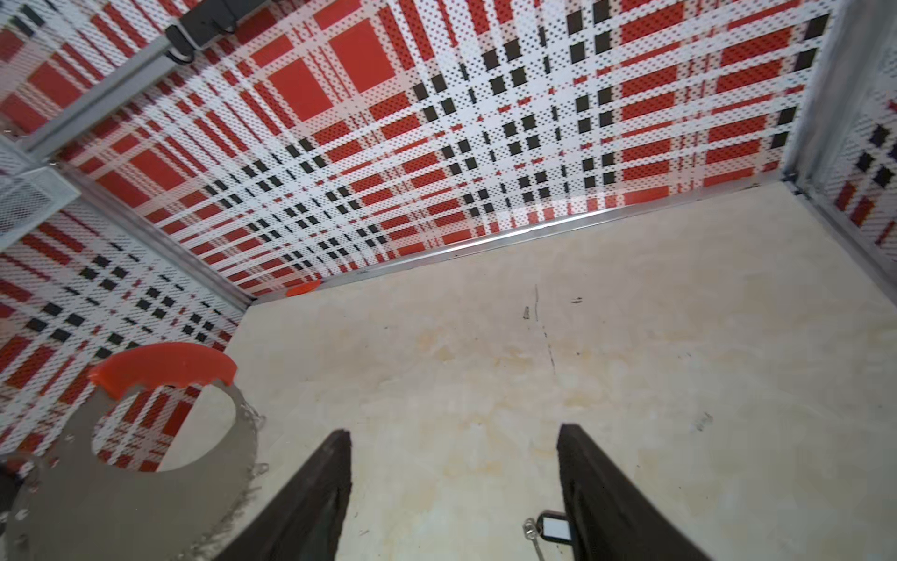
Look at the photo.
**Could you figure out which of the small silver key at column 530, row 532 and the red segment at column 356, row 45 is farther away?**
It would be the red segment.

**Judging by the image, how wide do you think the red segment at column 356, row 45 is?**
Just about 2.5 inches.

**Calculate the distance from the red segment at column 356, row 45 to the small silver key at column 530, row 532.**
Looks like 23.3 inches.

